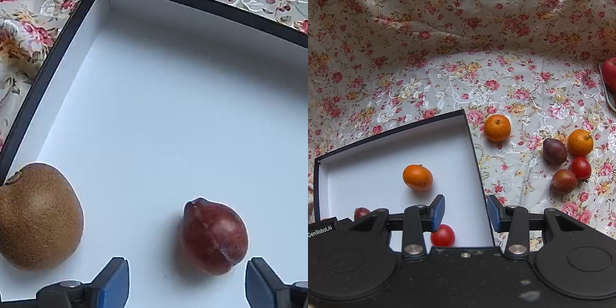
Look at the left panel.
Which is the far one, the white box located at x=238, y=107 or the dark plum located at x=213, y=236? the white box
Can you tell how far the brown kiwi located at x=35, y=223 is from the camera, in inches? Depth: 7.2 in.
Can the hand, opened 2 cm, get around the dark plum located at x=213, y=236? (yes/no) no
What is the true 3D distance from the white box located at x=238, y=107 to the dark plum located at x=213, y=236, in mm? Roughly 90 mm.
